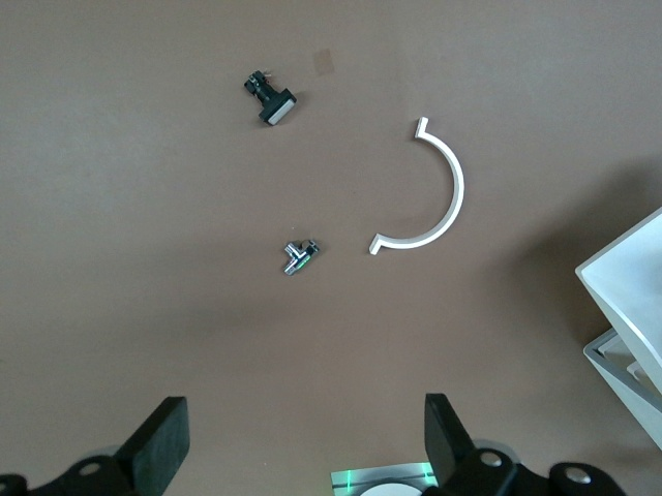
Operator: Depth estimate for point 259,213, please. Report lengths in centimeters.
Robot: About 56.7 centimeters
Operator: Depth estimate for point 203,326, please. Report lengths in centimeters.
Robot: About 61.3 centimeters
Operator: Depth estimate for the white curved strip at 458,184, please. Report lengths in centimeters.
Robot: About 53.9 centimeters
